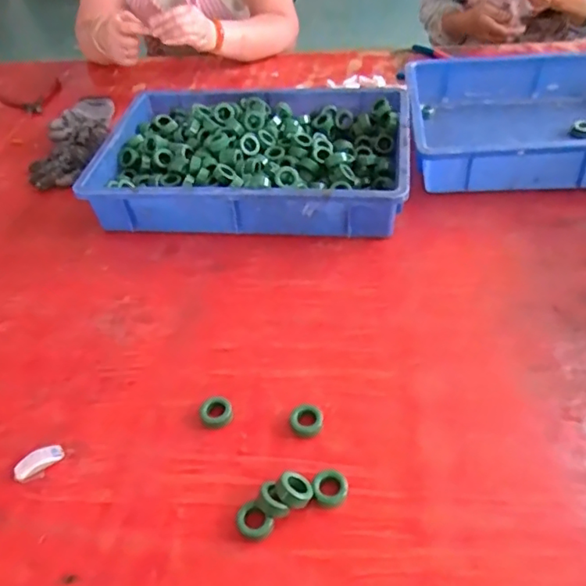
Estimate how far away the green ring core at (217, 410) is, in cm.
55.9
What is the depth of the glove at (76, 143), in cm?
96.6
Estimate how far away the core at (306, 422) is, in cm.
54.4
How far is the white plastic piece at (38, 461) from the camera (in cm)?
53.7
